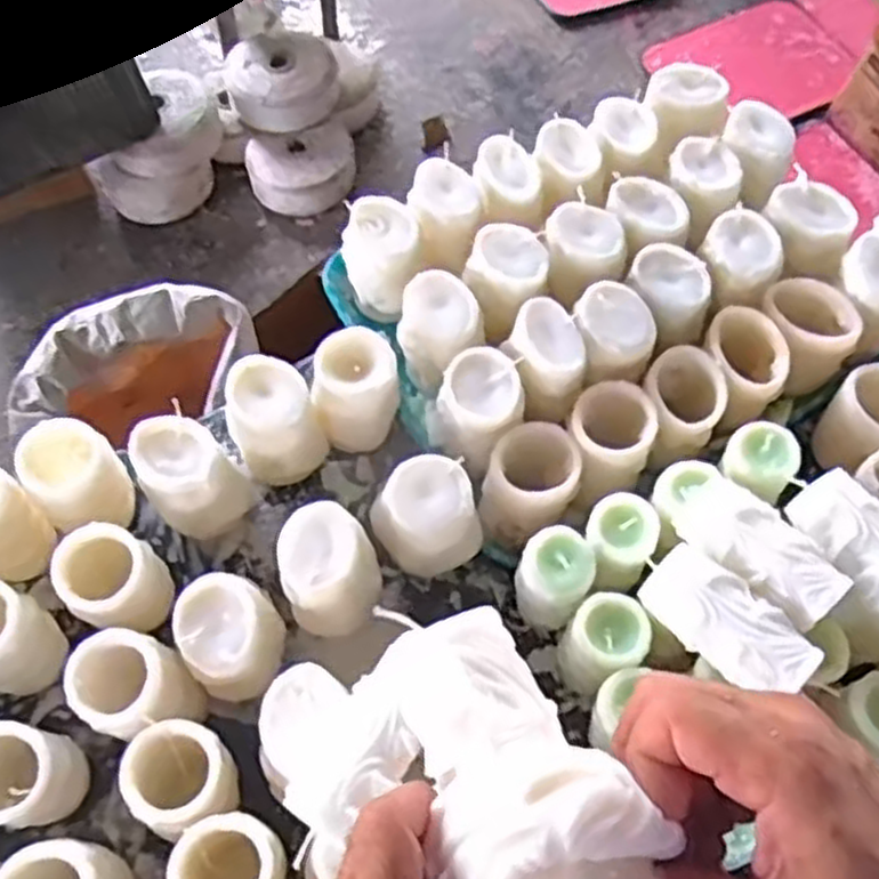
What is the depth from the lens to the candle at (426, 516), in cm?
66.6
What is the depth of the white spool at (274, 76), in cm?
175.6
